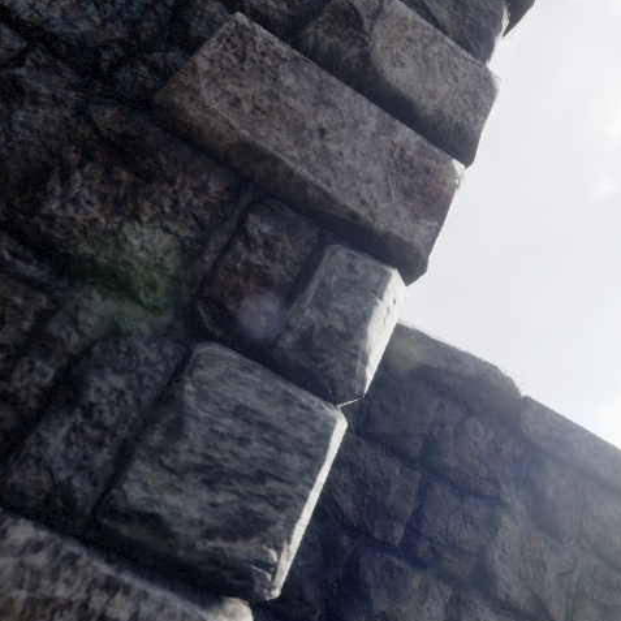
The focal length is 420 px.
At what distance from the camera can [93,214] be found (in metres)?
0.90

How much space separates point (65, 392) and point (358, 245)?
0.68 m

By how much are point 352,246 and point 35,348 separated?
0.67m

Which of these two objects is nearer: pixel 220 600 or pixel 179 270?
pixel 220 600

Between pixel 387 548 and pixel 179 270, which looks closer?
pixel 179 270

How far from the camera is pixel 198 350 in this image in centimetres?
83

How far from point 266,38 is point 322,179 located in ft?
1.31

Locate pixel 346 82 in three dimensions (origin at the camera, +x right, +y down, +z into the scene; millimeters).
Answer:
(104, -614, 1172)

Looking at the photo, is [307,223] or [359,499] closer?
[307,223]

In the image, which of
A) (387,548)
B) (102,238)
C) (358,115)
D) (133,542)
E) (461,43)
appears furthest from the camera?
(387,548)

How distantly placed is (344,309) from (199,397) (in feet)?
1.14

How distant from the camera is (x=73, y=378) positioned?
0.78 meters

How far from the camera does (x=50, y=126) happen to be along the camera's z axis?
37.1 inches

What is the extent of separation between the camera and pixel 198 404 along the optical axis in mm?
782

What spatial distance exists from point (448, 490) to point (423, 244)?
1.53 metres

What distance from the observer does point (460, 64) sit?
1.28 metres

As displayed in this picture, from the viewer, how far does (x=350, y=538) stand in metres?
1.83

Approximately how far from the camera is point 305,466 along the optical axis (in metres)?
0.79

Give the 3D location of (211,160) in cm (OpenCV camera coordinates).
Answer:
(-22, -34, 101)

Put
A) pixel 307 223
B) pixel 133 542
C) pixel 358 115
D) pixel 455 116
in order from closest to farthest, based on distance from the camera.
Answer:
pixel 133 542 → pixel 307 223 → pixel 358 115 → pixel 455 116

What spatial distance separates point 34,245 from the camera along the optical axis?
0.85m

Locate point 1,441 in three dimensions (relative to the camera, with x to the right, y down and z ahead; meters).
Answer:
(-0.51, 0.22, 0.72)

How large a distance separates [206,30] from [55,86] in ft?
1.31
